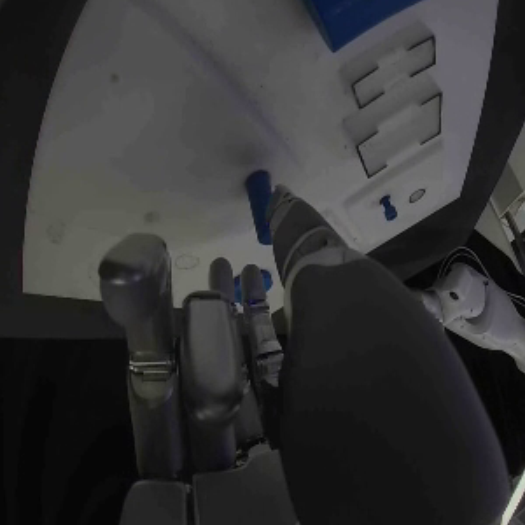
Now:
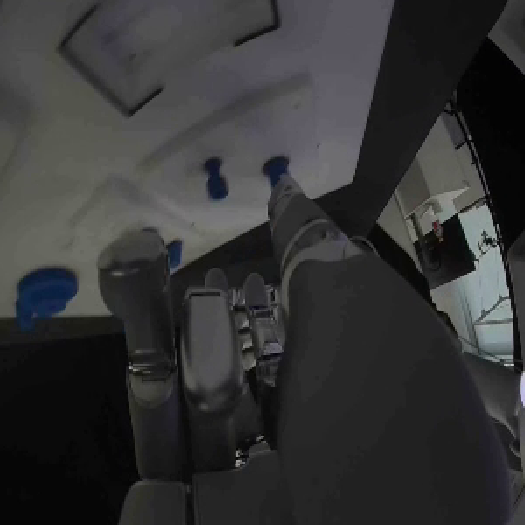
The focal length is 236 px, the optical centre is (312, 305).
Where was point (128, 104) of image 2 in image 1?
[365, 169]
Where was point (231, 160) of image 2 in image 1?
[392, 193]
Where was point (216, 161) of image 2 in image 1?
[385, 195]
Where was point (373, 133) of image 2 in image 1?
[473, 161]
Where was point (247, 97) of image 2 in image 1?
[408, 158]
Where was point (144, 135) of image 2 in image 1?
[350, 182]
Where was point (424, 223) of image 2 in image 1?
[519, 220]
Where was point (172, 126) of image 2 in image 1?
[366, 177]
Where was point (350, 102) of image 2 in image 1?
[459, 147]
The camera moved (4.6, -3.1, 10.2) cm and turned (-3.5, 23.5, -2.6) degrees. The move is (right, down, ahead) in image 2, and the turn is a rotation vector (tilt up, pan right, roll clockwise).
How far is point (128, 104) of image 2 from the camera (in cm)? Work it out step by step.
Match in image 1: (365, 169)
Lens distortion: too large to triangulate
Depth ≈ 6.1 cm
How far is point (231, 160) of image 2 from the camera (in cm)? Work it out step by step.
Match in image 1: (392, 193)
Lens distortion: too large to triangulate
Depth ≈ 14.3 cm
